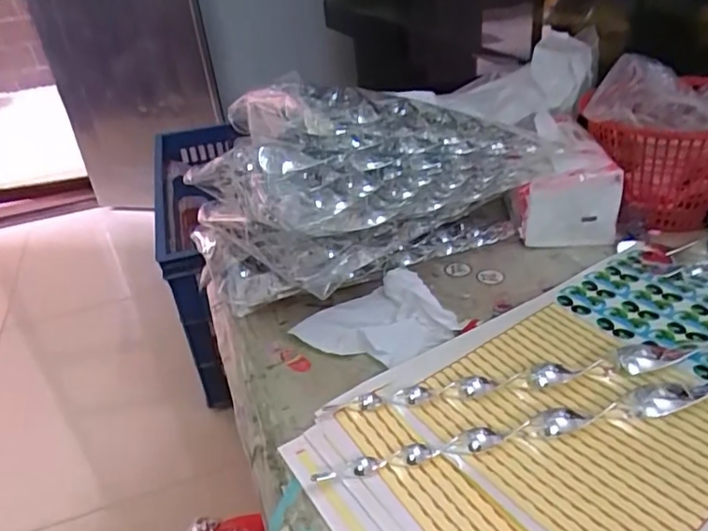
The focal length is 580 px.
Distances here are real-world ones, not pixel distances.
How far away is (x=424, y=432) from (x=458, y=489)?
51mm

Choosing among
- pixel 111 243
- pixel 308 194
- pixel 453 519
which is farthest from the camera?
pixel 111 243

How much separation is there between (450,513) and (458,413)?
0.085m

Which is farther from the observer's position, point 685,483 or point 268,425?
point 268,425

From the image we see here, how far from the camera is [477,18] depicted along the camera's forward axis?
8.002 feet

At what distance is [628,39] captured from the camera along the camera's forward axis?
2.951ft

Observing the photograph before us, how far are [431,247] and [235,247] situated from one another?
20.8 cm

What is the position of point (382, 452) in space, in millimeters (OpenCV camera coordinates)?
(19, 126, 394)

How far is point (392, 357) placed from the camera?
485mm

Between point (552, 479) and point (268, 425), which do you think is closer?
point (552, 479)

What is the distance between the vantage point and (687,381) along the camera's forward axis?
0.425m

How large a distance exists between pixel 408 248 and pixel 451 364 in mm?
180

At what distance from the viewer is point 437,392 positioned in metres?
0.428

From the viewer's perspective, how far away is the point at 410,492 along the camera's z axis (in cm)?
37.0

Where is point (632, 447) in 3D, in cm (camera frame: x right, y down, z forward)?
(18.3, 11.9, 38.2)

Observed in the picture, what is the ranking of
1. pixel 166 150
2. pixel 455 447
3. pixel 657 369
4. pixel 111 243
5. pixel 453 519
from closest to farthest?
pixel 453 519 → pixel 455 447 → pixel 657 369 → pixel 166 150 → pixel 111 243

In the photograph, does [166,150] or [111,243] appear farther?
[111,243]

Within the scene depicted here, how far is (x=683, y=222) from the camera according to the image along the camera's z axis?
2.074 ft

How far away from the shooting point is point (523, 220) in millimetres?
625

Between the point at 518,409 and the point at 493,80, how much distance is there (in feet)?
2.322

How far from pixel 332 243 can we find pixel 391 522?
0.844 feet

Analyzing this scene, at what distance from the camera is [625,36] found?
35.38 inches

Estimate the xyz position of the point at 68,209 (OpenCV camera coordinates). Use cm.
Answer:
(-128.9, -25.2, 263.6)
